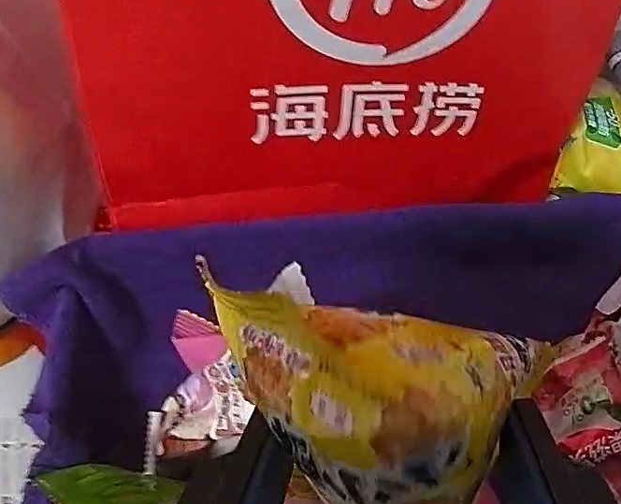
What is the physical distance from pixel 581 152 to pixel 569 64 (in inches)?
3.43

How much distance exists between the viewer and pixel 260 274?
26.0 cm

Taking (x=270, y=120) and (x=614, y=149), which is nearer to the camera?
(x=270, y=120)

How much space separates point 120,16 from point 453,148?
151 millimetres

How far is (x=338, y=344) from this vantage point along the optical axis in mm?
88

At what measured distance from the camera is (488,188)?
271 millimetres

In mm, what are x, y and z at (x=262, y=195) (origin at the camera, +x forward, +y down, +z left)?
(252, -25, 21)

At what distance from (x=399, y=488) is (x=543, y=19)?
193 millimetres

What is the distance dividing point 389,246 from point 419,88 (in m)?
0.078

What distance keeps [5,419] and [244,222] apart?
0.141m

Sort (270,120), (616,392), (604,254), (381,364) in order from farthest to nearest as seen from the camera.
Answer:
(604,254) → (270,120) → (616,392) → (381,364)

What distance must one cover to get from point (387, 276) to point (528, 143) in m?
0.093

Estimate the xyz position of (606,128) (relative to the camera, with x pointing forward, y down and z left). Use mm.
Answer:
(301, -75, -172)

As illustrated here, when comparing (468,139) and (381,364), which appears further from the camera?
(468,139)

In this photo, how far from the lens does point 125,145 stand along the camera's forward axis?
8.60 inches

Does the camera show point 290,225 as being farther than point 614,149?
No

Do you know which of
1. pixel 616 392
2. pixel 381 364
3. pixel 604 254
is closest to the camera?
pixel 381 364

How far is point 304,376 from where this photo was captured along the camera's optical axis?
0.282 feet

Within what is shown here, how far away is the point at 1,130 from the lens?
20.8cm

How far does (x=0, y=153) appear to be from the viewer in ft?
0.685

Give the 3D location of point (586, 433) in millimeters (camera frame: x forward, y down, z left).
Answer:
(182, 66, -98)

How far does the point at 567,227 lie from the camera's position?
276 millimetres

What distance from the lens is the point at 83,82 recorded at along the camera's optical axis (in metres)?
0.193
